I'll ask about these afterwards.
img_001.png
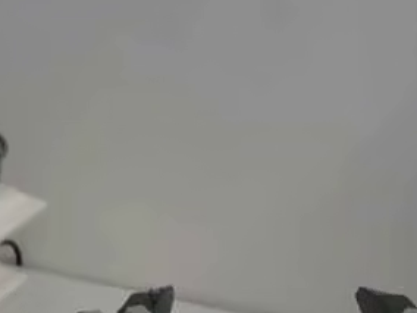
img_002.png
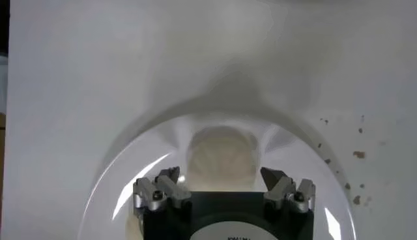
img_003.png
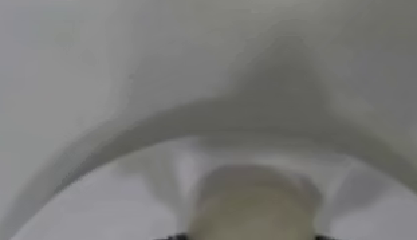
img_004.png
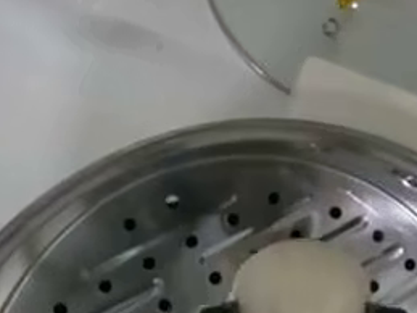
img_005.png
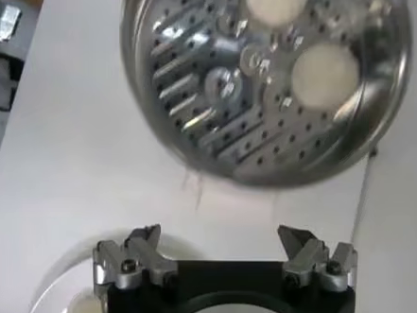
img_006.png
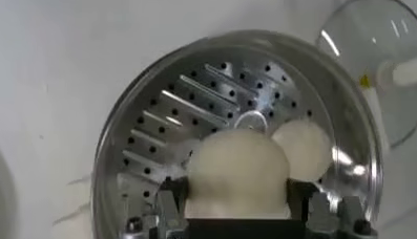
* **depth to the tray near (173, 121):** 37.1 cm
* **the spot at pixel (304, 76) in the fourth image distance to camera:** 25.0 cm
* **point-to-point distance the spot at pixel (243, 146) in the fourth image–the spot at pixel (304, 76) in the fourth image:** 5.1 cm
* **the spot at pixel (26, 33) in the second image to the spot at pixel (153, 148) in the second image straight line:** 22.2 cm
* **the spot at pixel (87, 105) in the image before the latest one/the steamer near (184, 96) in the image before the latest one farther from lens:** the spot at pixel (87, 105) in the image before the latest one
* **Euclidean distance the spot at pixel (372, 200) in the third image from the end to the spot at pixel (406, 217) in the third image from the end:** 2.0 cm
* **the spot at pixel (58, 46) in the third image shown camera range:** 26.7 cm
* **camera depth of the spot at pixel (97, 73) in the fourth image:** 45.2 cm
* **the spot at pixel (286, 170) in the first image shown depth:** 57.6 cm
